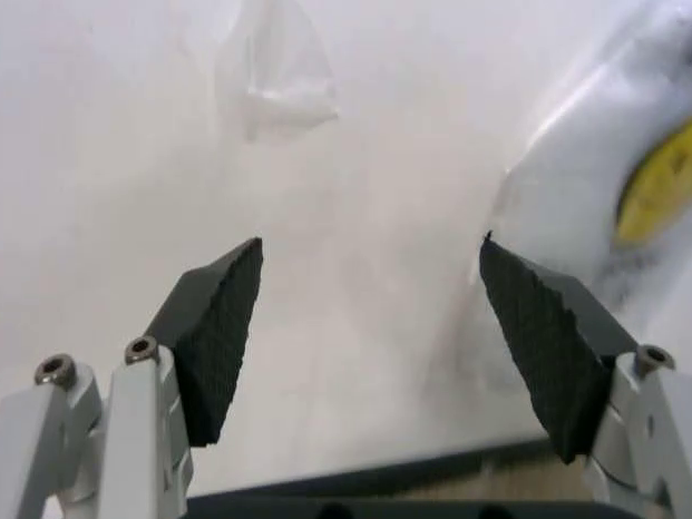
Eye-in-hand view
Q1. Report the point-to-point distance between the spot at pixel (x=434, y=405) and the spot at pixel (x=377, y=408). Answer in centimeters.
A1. ~7.8 cm

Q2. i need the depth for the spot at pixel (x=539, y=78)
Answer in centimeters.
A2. ~27.4 cm

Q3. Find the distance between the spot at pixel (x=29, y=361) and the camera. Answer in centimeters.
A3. ~25.4 cm

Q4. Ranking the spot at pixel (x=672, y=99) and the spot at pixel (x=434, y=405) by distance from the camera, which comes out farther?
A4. The spot at pixel (x=434, y=405)

